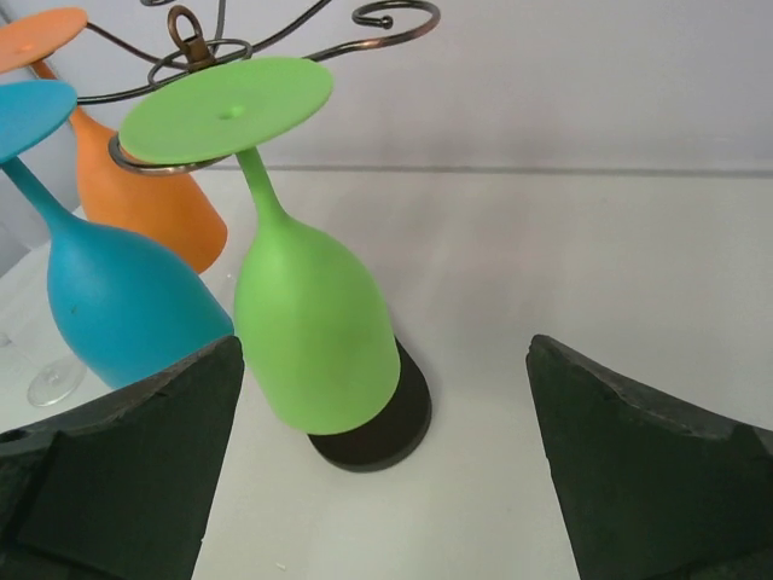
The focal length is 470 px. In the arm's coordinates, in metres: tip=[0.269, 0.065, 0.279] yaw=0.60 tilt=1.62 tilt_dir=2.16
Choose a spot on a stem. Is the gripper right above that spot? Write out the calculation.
Stem: at (272, 212)
Spot straight below the gripper: (468, 549)
Offset right in the image ≈ -0.046 m
Offset up in the image ≈ 0.068 m
Image right, in the arm's axes = (cos(yaw), sin(yaw)) = (cos(0.60), sin(0.60)) = (0.825, 0.565)
Image up, in the arm's axes = (-sin(yaw), cos(yaw)) = (-0.565, 0.825)
Move = offset right × image right + offset up × image up = -0.046 × (0.825, 0.565) + 0.068 × (-0.565, 0.825) = (-0.076, 0.030) m
New position = tip + move = (0.269, 0.065) + (-0.076, 0.030) = (0.193, 0.095) m
Distance to move = √((-0.076)² + 0.030²) = 0.082 m
Lined up (within 0.02 m)? 0.082 ≥ 0.02, so no
